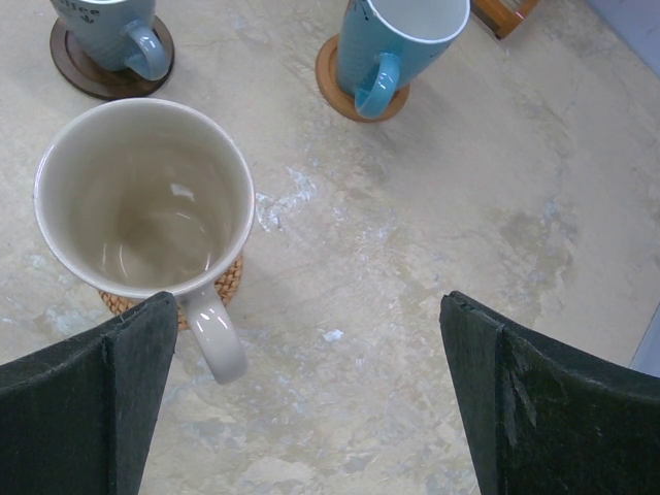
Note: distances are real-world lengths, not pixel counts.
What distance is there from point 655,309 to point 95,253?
0.513 metres

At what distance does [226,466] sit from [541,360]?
28.0cm

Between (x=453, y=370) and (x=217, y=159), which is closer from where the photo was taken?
(x=453, y=370)

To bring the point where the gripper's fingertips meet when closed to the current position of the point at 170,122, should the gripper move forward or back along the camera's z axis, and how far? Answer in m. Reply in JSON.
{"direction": "forward", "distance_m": 0.061}

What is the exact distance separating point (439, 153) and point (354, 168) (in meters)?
0.089

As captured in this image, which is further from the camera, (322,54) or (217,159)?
(322,54)

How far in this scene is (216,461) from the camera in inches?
12.06

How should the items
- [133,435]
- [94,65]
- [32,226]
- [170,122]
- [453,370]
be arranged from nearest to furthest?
1. [133,435]
2. [453,370]
3. [170,122]
4. [32,226]
5. [94,65]

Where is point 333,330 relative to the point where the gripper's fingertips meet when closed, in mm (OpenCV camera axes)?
(10, 48, 204)

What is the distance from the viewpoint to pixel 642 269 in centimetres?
46.7

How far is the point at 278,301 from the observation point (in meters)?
0.345

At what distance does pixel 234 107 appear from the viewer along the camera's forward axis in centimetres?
36.9

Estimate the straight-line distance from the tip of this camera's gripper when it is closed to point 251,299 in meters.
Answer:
0.198

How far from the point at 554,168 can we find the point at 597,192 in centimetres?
5.6

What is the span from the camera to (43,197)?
0.179m

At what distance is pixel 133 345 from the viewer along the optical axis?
11.0 centimetres

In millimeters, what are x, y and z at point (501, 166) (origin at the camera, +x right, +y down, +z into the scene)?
(166, -78, 440)

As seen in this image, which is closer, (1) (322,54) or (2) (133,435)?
(2) (133,435)

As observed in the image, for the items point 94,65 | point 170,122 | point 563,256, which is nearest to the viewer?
point 170,122

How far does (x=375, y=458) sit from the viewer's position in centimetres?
34.1

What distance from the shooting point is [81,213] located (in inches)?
8.61

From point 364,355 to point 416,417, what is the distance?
6.5cm

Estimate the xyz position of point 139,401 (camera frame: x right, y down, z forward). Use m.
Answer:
(-0.050, 0.040, 0.114)

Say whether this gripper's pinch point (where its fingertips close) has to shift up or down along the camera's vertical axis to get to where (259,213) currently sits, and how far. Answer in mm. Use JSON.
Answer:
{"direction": "up", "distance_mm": 44}

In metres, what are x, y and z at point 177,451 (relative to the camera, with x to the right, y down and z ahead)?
(-0.105, 0.140, 0.300)

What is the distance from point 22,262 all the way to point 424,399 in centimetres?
31.6

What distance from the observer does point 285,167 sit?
0.371 metres
